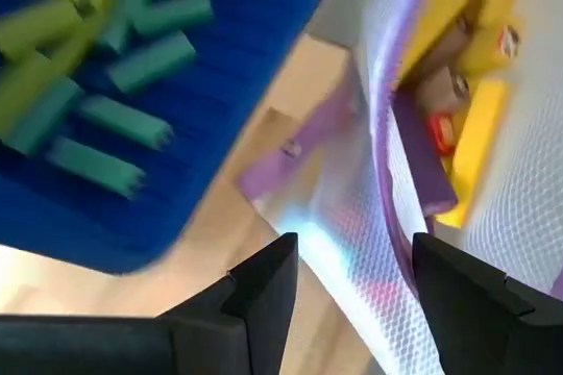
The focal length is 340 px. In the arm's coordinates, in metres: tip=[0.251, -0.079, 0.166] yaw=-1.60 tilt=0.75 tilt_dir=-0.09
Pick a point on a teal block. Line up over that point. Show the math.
Teal block: at (139, 126)
Going straight down, the gripper lands at: (322, 299)
Offset right in the picture ≈ -0.157 m
Offset up in the picture ≈ 0.134 m
Picture right, in the arm's axes = (cos(yaw), sin(yaw)) = (cos(-1.60), sin(-1.60)) = (-0.029, -1.000)
Picture up, in the arm's axes = (-sin(yaw), cos(yaw)) = (1.000, -0.029)
Move = offset right × picture right + offset up × picture up = -0.157 × (-0.029, -1.000) + 0.134 × (1.000, -0.029) = (0.139, 0.153) m
Goal = tip + move = (0.251, -0.079) + (0.139, 0.153) = (0.390, 0.074) m
Length of the move = √(0.139² + 0.153²) = 0.207 m
Lined up before moving (within 0.02 m)? 0.207 ≥ 0.02, so no
